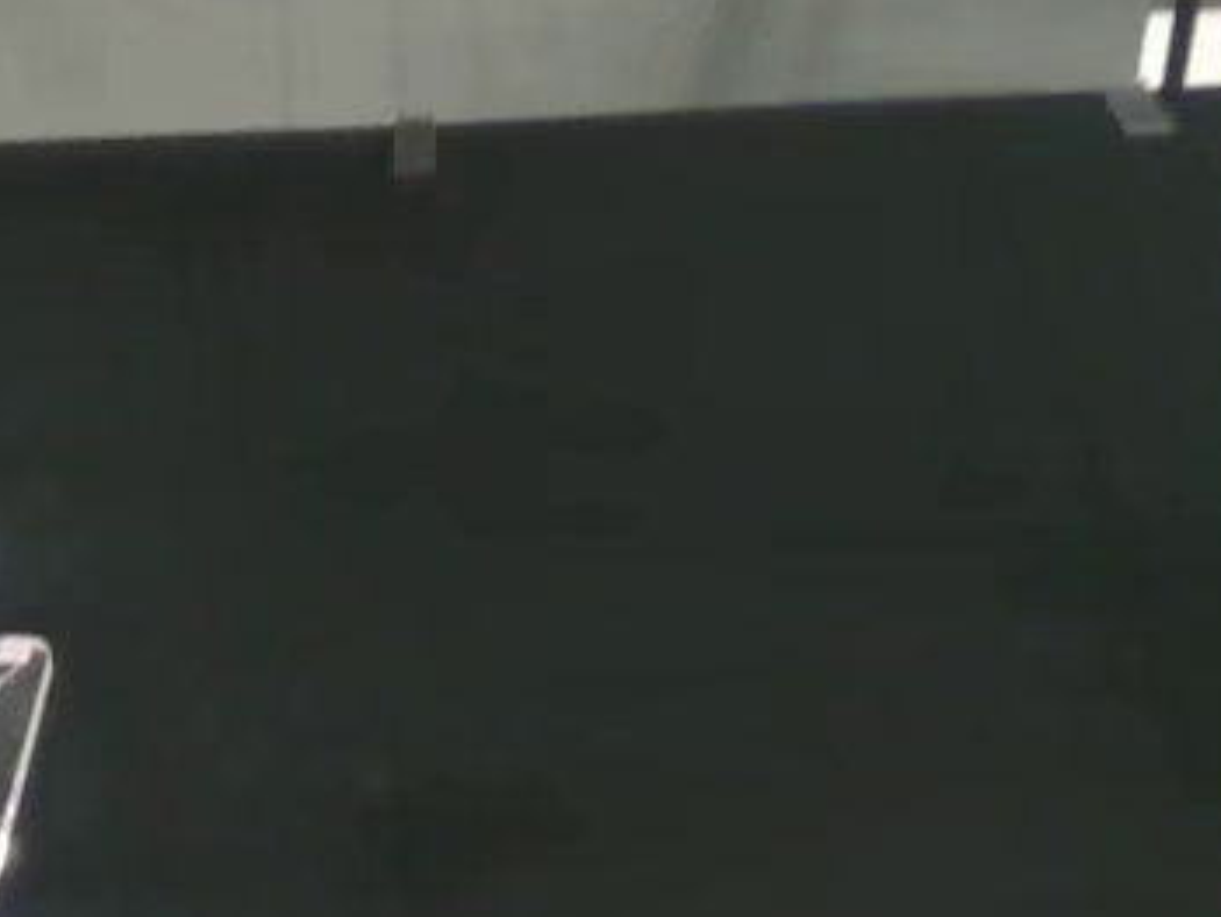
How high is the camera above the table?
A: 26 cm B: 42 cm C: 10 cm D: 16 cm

B

